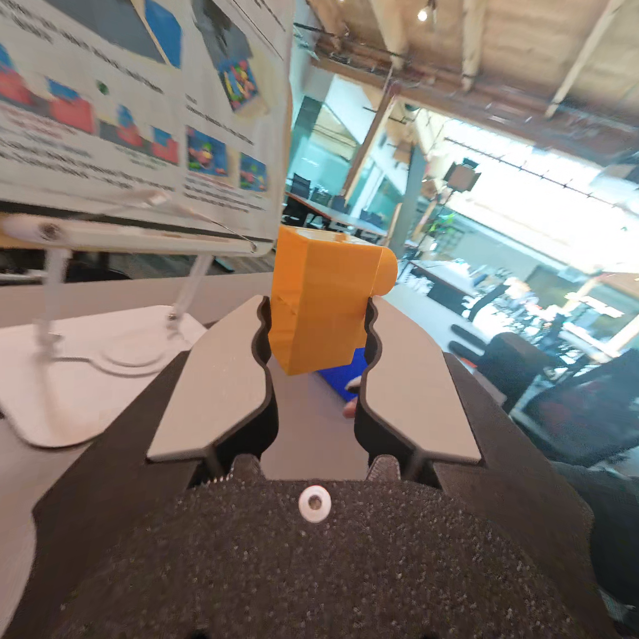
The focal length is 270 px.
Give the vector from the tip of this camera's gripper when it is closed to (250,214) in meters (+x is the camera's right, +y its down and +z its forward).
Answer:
(-0.084, -0.120, 0.187)

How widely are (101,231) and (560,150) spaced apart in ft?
18.094

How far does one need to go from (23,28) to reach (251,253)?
0.709ft

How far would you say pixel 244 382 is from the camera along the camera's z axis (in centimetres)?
7.9

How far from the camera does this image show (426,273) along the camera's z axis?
9.100 feet

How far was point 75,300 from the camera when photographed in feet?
1.189

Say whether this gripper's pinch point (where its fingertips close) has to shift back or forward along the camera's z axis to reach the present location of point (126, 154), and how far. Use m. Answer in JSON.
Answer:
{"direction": "forward", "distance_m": 0.065}

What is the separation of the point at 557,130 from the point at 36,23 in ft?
18.123

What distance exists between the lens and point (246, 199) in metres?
0.319

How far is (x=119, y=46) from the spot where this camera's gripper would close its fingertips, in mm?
234

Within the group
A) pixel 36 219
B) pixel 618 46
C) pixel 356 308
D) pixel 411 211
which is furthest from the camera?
pixel 618 46

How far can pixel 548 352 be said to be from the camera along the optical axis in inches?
150.17

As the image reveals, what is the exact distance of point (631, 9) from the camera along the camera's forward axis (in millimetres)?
2353

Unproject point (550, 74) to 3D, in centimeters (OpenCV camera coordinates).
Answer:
(290.7, -308.2, 336.7)

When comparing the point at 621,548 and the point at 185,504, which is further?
the point at 621,548

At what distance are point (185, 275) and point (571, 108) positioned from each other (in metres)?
4.950

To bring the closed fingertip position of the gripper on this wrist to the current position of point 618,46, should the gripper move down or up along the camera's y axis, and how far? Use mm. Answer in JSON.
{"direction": "up", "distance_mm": 2704}

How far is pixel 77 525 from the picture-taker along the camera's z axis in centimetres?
4.9

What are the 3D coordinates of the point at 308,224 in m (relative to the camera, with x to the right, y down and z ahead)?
(-0.162, -1.341, 3.783)

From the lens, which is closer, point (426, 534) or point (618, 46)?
point (426, 534)

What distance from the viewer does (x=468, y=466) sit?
6.0cm

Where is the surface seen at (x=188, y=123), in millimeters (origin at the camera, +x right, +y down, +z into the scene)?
(-119, -178, 243)

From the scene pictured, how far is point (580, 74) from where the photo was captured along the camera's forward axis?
3.155 m

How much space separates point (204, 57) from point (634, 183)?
5.136m

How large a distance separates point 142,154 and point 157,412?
0.240m

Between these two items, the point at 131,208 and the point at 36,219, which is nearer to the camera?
the point at 36,219

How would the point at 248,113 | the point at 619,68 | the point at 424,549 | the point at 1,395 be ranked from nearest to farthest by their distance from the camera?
the point at 424,549 < the point at 1,395 < the point at 248,113 < the point at 619,68
